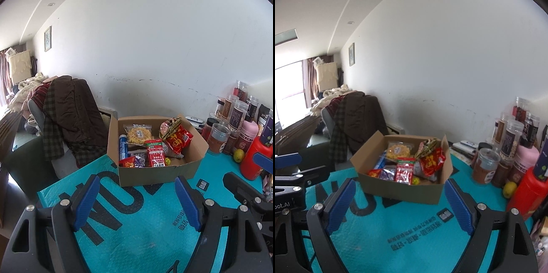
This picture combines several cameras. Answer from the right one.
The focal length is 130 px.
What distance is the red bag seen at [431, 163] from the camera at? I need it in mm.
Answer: 395 millimeters
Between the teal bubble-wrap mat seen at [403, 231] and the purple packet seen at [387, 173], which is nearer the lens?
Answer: the teal bubble-wrap mat
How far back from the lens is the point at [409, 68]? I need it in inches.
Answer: 31.9 inches
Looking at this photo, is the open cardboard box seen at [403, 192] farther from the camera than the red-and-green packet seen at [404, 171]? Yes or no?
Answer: no
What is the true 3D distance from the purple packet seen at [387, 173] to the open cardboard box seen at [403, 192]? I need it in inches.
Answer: 4.3 inches
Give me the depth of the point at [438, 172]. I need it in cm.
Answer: 41.7 centimeters
